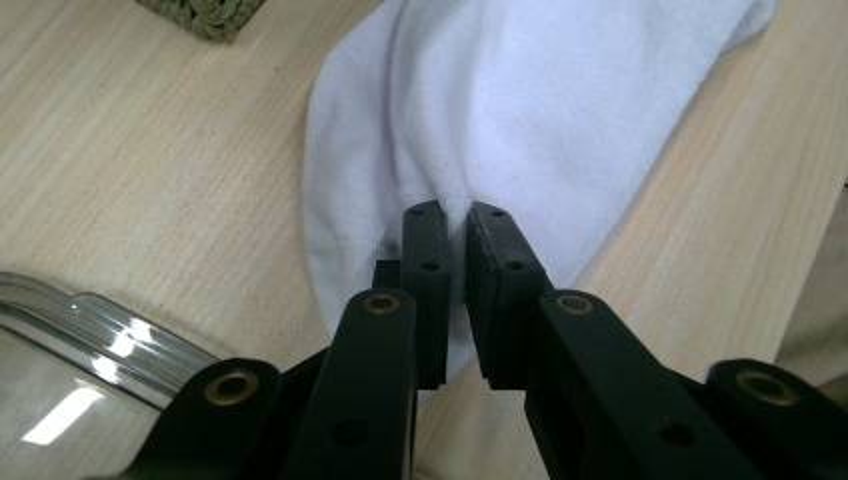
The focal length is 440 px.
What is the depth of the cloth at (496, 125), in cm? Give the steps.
Physical span ≈ 8.2 cm
Endpoints: (359, 24), (618, 215)
Span in pixels = sqrt((618 - 359)^2 + (215 - 24)^2) = 322 px
Depth = focal length * physical span / span in pixels = 440 * 8.2 / 322 = 11.2 cm
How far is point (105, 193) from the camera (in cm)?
11.3
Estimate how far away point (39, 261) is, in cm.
10.9
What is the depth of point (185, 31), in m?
0.123
